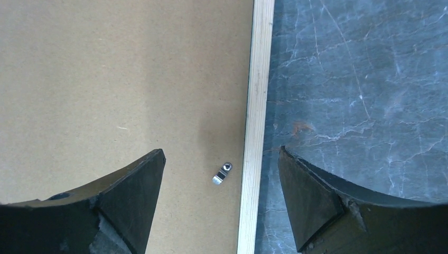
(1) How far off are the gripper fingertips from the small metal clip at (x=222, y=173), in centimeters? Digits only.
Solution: 5.2
